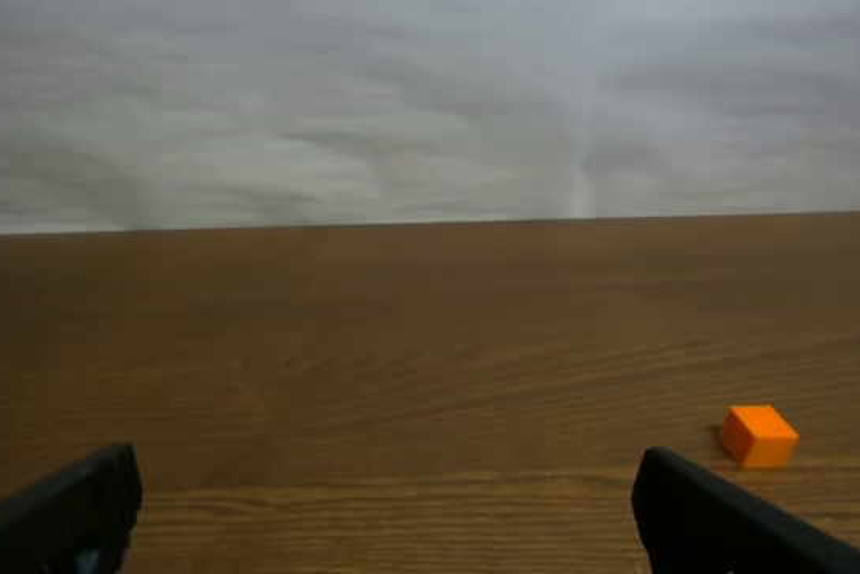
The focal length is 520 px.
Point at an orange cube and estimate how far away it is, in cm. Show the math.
Location: (758, 434)
Edge pixels: (758, 405), (758, 469)
Apparent size = 469 − 405 = 64 px
Physical size ≈ 3.8 cm
Depth = focal length × physical size / apparent size = 520 × 3.8 / 64 = 30.9 cm
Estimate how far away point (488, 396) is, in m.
0.37
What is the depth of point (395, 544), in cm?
27.2
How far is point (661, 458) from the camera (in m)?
0.09
